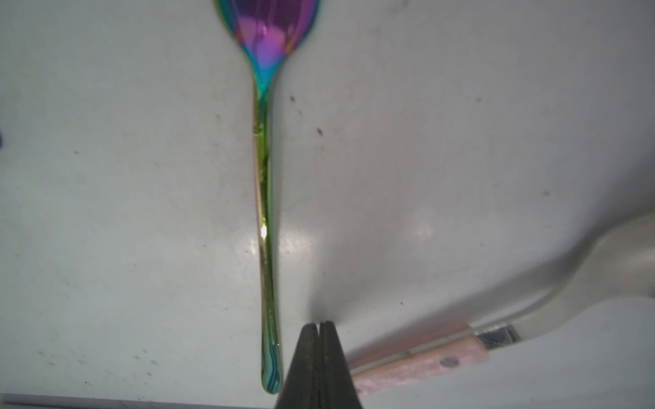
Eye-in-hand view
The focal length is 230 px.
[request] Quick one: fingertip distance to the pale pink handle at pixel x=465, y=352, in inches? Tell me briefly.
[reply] Estimated at 2.1 inches.
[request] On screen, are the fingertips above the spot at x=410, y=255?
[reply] No.
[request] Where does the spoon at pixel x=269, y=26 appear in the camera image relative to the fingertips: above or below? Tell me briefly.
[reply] In the camera image, the spoon at pixel x=269, y=26 is above the fingertips.
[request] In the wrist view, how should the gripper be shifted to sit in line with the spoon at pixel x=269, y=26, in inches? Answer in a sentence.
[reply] Move 0.5 inches to the left and 3.9 inches up to align with the spoon at pixel x=269, y=26.
